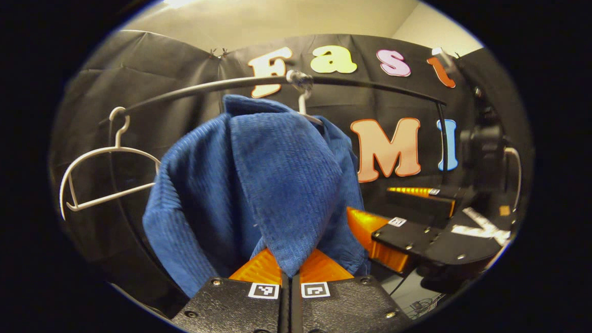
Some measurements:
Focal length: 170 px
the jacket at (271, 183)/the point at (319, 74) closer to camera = jacket at (271, 183)
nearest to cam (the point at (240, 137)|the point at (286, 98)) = point at (240, 137)
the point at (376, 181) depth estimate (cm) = 63.4
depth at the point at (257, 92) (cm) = 76.7
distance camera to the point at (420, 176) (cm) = 58.6
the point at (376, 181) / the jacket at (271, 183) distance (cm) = 64.9
